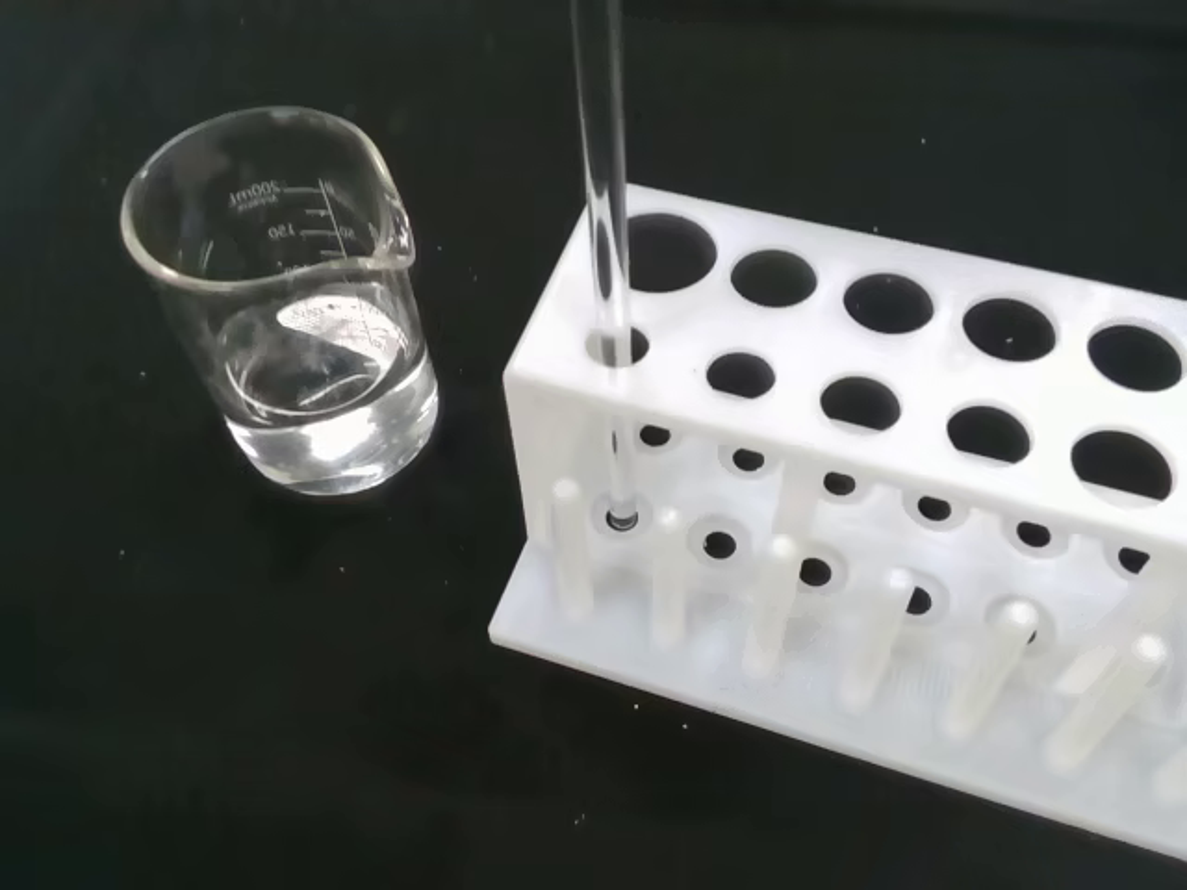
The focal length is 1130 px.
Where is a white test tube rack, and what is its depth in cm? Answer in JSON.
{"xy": [872, 540], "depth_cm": 33.3}
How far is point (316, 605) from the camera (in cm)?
33.2
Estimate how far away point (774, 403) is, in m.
0.26
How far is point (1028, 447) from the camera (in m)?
0.26
